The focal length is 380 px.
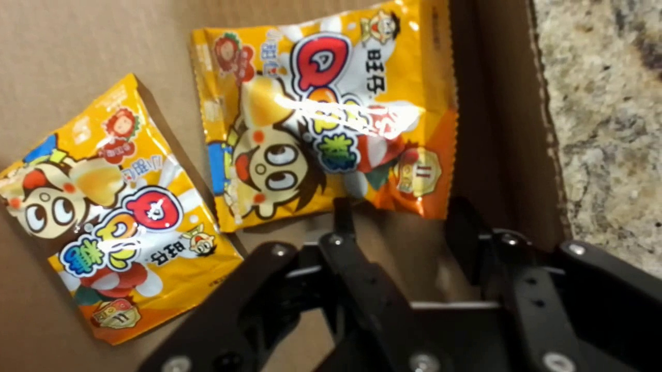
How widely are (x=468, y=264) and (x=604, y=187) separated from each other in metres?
0.070

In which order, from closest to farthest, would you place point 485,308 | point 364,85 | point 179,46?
1. point 485,308
2. point 364,85
3. point 179,46

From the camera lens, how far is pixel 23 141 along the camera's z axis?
20.0cm

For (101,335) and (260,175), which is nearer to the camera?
(260,175)

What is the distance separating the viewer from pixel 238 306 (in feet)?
0.305

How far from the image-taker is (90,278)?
0.625ft

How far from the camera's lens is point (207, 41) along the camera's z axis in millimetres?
171

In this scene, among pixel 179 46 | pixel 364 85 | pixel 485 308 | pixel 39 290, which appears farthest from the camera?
pixel 39 290

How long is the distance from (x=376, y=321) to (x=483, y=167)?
11.0 centimetres

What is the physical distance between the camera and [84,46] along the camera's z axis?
0.186 m

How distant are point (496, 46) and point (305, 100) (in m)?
0.079

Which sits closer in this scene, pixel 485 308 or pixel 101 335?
pixel 485 308

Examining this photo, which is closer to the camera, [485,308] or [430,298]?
[485,308]

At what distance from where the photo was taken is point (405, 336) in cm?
7.5

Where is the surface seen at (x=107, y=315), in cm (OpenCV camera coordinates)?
(-11.6, 6.6, 19.6)

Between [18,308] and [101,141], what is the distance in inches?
4.80

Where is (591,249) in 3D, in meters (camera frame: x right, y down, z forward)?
(0.080, 0.020, 0.118)

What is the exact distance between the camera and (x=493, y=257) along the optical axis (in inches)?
4.63

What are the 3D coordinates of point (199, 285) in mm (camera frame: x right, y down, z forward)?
(-68, 51, 194)

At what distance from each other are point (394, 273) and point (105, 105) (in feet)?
0.529

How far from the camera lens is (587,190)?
159mm

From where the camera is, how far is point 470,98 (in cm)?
16.4

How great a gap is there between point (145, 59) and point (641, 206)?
23.0cm
